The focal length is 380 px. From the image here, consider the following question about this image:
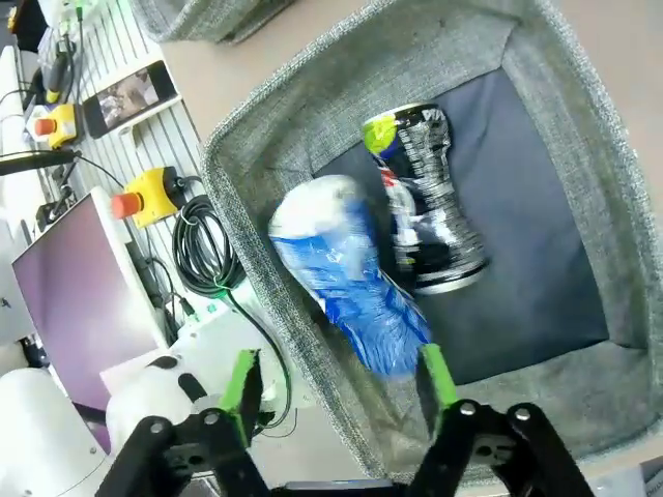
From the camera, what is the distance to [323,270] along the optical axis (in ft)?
0.743

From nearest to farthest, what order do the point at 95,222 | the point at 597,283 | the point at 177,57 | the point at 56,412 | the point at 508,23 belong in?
the point at 508,23
the point at 597,283
the point at 56,412
the point at 177,57
the point at 95,222

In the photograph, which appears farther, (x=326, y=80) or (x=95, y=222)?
(x=95, y=222)

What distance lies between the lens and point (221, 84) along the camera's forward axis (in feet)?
1.002

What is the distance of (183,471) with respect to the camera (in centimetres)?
9.5

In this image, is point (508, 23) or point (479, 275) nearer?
point (508, 23)

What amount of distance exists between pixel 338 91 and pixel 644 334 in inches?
10.59

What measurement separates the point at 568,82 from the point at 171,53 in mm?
355

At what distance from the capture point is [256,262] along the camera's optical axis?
24.0cm

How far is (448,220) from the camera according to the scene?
21.8cm

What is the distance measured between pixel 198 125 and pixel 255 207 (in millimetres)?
139

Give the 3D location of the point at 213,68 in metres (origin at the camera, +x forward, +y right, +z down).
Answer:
(0.304, -0.109, -0.173)

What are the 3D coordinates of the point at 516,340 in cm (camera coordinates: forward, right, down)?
(24.7, 13.6, 6.2)

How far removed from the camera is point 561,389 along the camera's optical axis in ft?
0.739

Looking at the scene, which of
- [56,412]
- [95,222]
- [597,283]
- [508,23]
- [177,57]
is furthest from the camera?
[95,222]

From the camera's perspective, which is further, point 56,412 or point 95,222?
point 95,222

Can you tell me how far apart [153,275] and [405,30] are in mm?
605

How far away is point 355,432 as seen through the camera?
25.2 cm

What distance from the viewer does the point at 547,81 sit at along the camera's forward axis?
184mm

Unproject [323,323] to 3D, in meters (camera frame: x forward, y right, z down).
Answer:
(0.267, -0.006, 0.049)

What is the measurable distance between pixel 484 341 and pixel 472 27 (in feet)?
0.717

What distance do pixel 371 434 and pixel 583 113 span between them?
265 mm

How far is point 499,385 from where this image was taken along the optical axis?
25.7 centimetres
